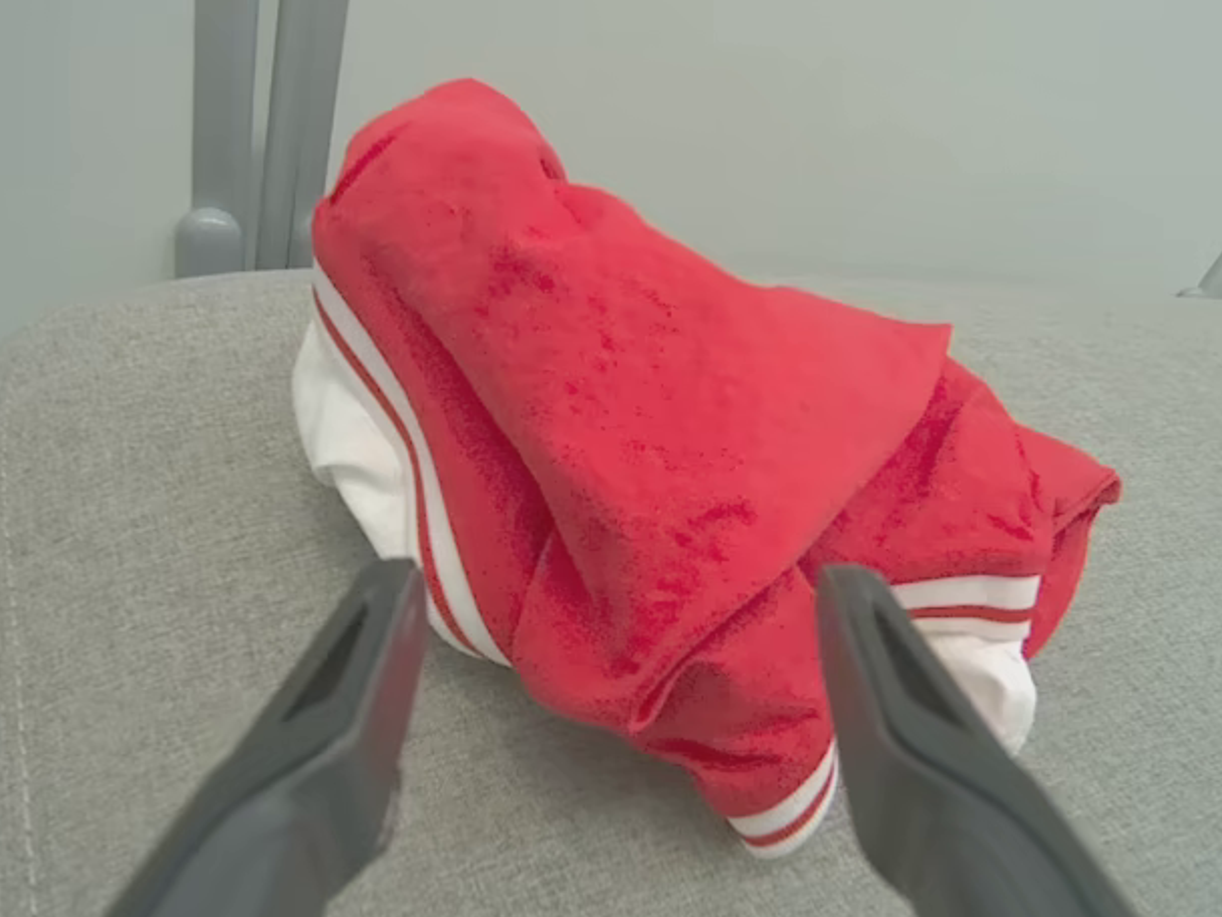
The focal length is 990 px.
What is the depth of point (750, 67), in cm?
67.7
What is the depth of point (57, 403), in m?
0.29
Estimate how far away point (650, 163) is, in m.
0.70
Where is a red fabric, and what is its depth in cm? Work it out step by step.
Location: (706, 435)
Edges: (524, 678), (761, 288)
Size in pixels = √((761 − 524)² + (678 − 288)²) = 456 px
Real size ≈ 9.1 cm
Depth = focal length × real size ÷ size in pixels = 990 × 9.1 ÷ 456 = 19.8 cm
